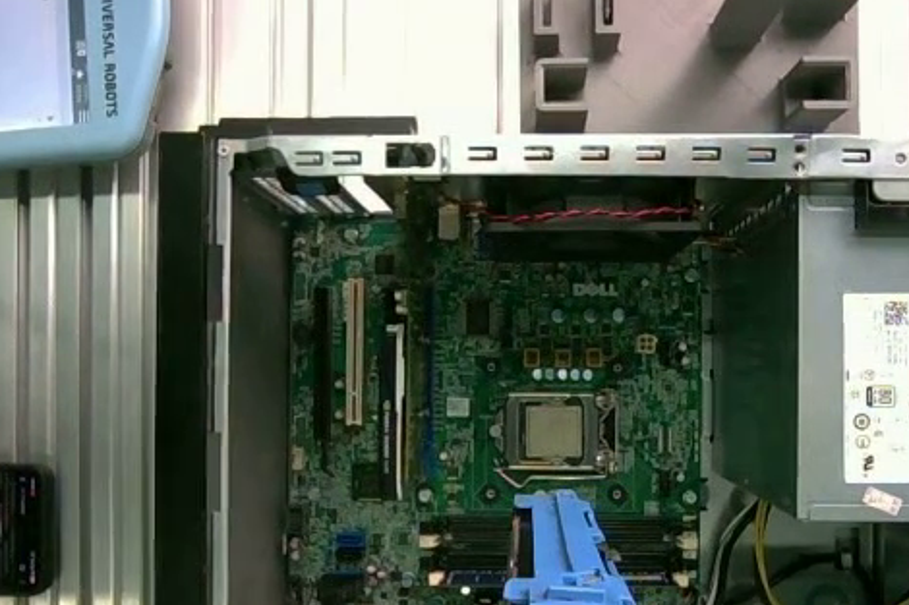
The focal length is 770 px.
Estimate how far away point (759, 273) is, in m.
0.368
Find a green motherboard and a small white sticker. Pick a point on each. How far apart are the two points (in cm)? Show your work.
Green motherboard: pixel (540, 374), depth: about 44.6 cm
Small white sticker: pixel (861, 374), depth: about 31.2 cm
Difference across the image: about 12.8 cm
Depth difference = 44.6 - 31.2 = 13.4 cm
Straight-line distance = sqrt(difference across the image^2 + depth difference^2) = sqrt(12.8^2 + 13.4^2) = 18.5 cm
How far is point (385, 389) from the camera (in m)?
0.383
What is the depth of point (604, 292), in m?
0.453
